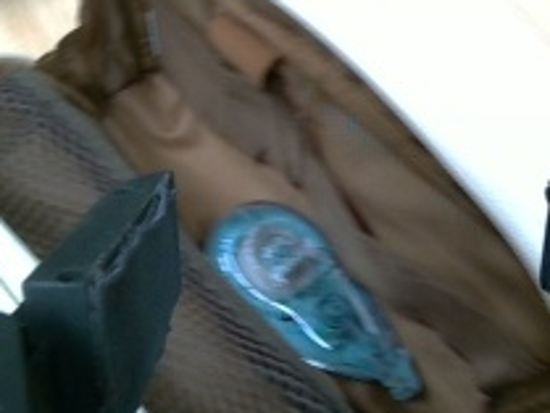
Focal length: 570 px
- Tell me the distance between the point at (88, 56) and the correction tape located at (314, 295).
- approximately 13.3 centimetres
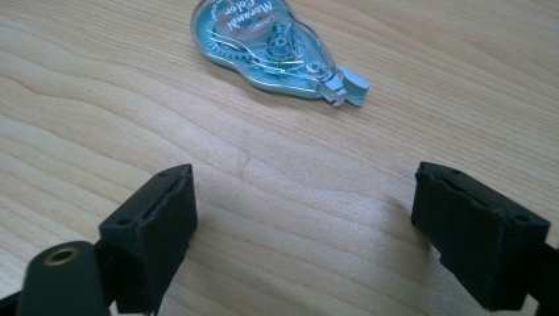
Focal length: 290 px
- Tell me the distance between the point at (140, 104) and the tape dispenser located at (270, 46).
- approximately 6.5 centimetres
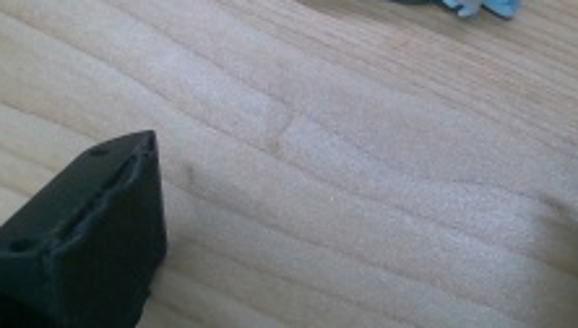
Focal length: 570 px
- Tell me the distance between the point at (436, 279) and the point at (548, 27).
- approximately 6.4 centimetres
